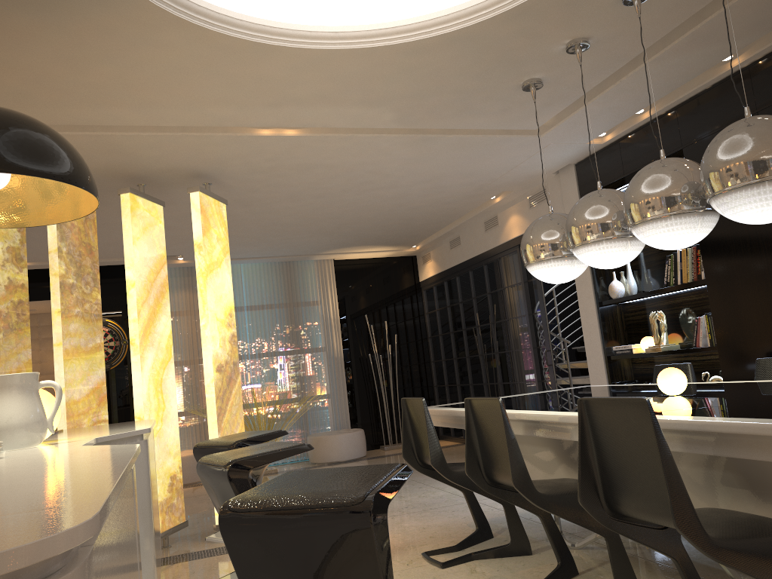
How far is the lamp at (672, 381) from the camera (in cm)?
299.5
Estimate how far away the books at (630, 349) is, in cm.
548.3
